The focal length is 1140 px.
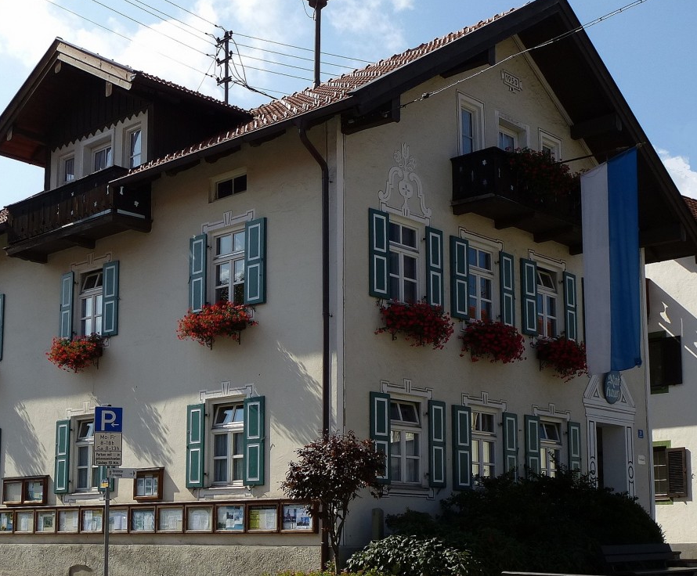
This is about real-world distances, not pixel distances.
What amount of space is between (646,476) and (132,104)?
12095 millimetres

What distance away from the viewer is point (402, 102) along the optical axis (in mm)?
18165

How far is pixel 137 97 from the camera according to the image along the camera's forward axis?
20061 millimetres

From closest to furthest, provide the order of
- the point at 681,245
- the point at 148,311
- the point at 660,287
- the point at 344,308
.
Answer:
the point at 344,308 < the point at 148,311 < the point at 681,245 < the point at 660,287

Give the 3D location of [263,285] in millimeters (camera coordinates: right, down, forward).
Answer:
(-1292, -42, 17345)

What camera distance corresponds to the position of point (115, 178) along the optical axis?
1907cm

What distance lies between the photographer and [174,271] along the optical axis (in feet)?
62.2

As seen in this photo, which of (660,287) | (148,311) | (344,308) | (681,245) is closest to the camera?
(344,308)

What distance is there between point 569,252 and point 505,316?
2.94m

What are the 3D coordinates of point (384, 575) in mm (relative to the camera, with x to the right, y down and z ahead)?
(381, 3082, 12284)

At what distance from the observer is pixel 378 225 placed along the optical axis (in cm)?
1718

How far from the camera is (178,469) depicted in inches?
715

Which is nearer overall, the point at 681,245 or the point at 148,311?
the point at 148,311

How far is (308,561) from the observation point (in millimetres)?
15835

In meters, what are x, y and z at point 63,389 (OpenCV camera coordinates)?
(-5.19, 1.85, 20.73)

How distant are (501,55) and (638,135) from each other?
10.6 ft

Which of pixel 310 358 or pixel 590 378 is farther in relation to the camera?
pixel 590 378

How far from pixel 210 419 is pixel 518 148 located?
7.69m

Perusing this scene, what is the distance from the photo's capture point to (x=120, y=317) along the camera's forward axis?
1977 centimetres

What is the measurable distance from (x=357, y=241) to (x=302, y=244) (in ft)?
2.77

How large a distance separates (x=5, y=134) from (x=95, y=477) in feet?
24.6

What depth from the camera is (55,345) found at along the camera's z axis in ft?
66.7

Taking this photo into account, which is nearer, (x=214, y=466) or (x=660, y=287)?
(x=214, y=466)
